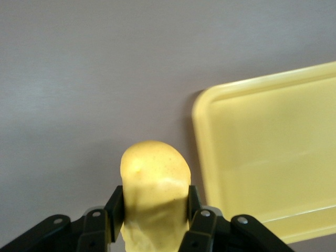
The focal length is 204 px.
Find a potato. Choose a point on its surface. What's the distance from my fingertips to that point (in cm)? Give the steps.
Where the fingertips would meet: pixel (156, 205), depth ≈ 16.4 cm
Potato: pixel (155, 189), depth ≈ 13.4 cm
Ahead = object depth − fingertip depth = 13.4 − 16.4 = -3.0 cm
Right of the fingertips ≈ 0.1 cm
Down from the fingertips ≈ -2.2 cm
Total distance = √(ahead² + right² + down²) = √((-3.0)² + 0.1² + (-2.2)²) = 3.7 cm
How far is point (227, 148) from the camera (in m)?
0.304
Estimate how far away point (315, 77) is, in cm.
29.2
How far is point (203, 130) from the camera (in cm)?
29.1
